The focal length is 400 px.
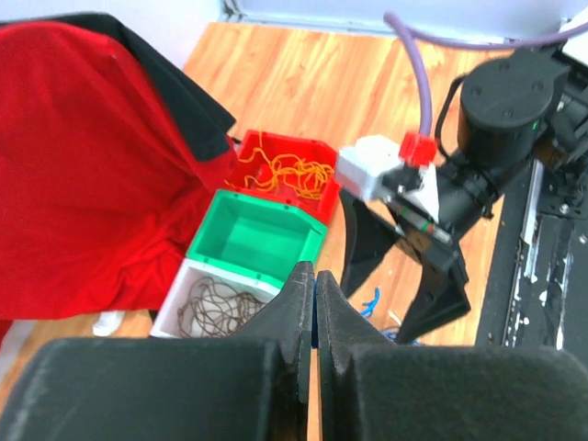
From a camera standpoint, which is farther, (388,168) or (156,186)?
(156,186)

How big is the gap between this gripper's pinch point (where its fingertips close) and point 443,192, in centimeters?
20.0

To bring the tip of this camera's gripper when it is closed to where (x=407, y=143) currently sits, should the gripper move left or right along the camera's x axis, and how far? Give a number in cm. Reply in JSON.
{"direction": "right", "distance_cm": 6.4}

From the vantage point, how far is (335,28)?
894 mm

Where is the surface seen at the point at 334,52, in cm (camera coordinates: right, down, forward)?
(8.6, -34.7, 81.9)

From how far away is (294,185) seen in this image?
693 millimetres

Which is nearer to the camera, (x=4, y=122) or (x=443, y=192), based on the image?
(x=443, y=192)

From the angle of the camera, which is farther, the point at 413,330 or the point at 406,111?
the point at 406,111

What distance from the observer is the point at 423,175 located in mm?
262

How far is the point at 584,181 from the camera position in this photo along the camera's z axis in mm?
576

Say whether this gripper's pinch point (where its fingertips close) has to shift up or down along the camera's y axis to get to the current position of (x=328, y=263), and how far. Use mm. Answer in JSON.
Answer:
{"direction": "down", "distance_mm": 48}

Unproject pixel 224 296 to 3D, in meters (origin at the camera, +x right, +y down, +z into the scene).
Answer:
(-0.111, 0.122, 0.645)

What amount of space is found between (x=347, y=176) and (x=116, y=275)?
49.0 cm

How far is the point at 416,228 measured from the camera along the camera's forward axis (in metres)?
0.287

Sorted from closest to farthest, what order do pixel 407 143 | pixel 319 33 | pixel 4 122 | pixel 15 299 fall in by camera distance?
1. pixel 407 143
2. pixel 4 122
3. pixel 15 299
4. pixel 319 33

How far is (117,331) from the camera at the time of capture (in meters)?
0.669

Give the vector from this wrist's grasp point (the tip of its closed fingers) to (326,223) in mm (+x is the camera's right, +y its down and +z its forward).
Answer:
(44, -15, 477)

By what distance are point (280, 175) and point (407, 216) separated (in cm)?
43.5

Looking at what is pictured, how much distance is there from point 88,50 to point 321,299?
1.181ft

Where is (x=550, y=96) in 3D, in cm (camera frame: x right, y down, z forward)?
(16.4, -8.0, 24.3)

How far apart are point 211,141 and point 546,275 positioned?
49.1 cm

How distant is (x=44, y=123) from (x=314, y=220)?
360 mm

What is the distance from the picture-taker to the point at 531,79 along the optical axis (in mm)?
252

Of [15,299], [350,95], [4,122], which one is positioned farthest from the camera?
[350,95]

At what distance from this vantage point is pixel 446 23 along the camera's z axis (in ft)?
2.678

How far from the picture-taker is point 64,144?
440mm

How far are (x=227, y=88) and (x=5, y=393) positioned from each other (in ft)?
2.235
